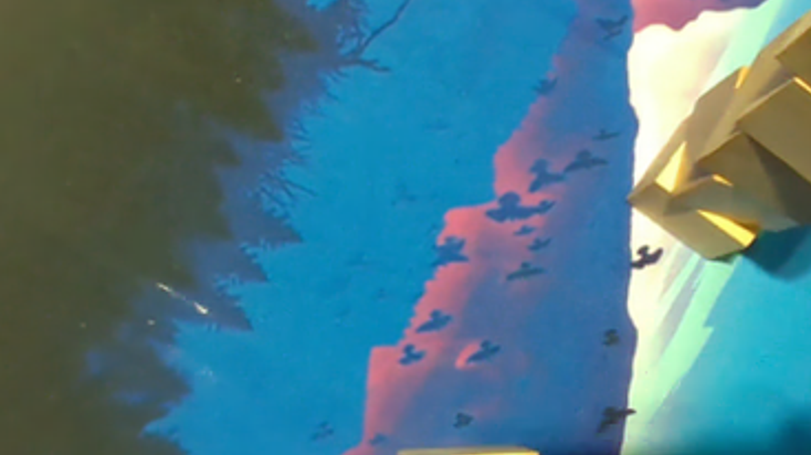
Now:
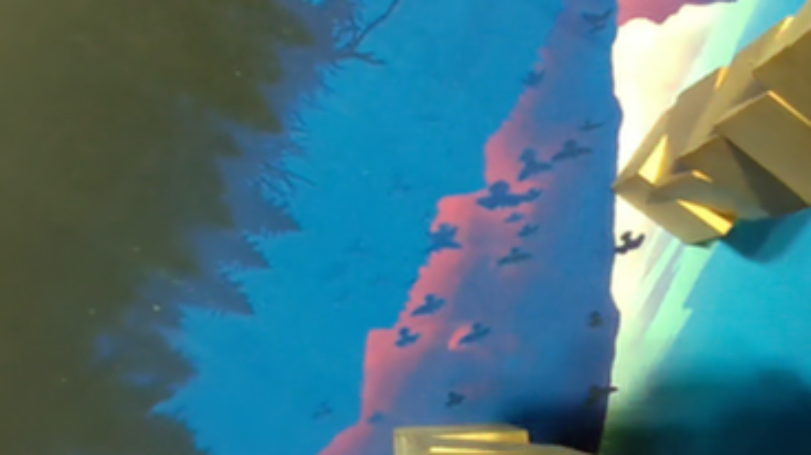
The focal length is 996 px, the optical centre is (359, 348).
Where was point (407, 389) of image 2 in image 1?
[413, 410]
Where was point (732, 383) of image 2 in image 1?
[757, 406]
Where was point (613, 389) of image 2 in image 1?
[630, 412]
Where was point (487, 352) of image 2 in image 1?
[496, 371]
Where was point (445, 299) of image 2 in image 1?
[451, 315]
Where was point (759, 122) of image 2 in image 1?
[784, 114]
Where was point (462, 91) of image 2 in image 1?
[471, 99]
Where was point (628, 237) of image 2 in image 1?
[645, 251]
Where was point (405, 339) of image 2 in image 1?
[410, 356]
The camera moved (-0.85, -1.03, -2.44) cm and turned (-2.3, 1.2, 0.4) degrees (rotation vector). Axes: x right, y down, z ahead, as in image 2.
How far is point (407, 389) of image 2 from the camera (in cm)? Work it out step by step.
Match in image 1: (413, 410)
Lens distortion: small
Without the rotation = (413, 410) rotated by (2.3, -1.2, -0.4) degrees = (392, 370)
Disparity in y = 370 − 389 = -19 px
Pixels from centre = 370 − 348 = 22 px
Depth = (focal length × move down − pixels from centre × move ahead) ÷ disparity = (996 × (-1.03) − 22 × (-2.44)) ÷ (-19) = (-1025.88 − (-53.68)) ÷ (-19) = -972.2 ÷ (-19) = 51.2 cm
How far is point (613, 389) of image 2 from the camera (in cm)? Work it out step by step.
Match in image 1: (630, 412)
Lens distortion: small
Without the rotation = (630, 412) rotated by (2.3, -1.2, -0.4) degrees = (608, 370)
Disparity in y = 370 − 389 = -19 px
Pixels from centre = 370 − 348 = 22 px
Depth = (focal length × move down − pixels from centre × move ahead) ÷ disparity = (996 × (-1.03) − 22 × (-2.44)) ÷ (-19) = (-1025.88 − (-53.68)) ÷ (-19) = -972.2 ÷ (-19) = 51.2 cm
